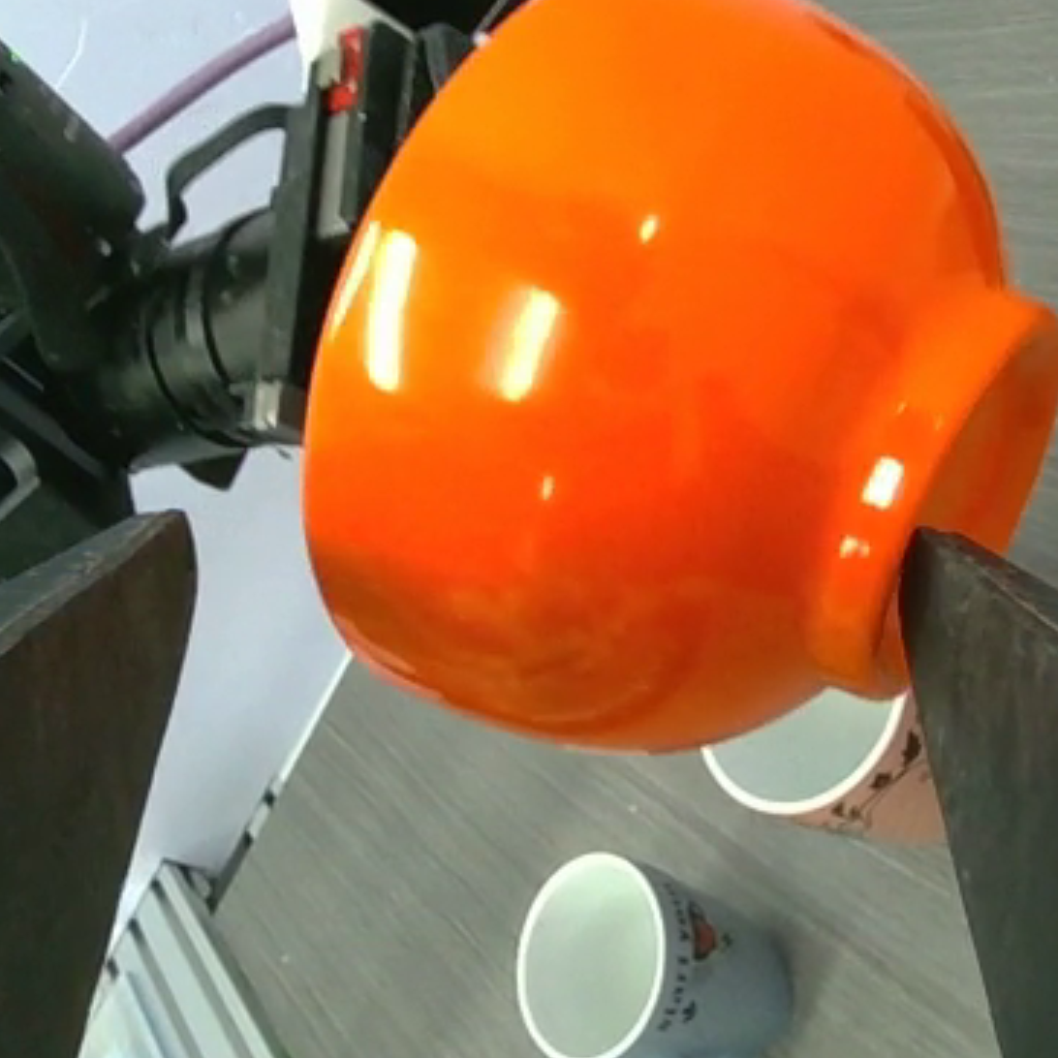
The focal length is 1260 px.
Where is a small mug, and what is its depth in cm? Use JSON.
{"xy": [652, 989], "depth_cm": 39.9}
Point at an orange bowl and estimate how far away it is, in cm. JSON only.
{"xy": [687, 361], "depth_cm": 13.7}
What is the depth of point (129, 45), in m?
0.707
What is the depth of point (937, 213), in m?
0.148
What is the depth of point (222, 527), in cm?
80.3
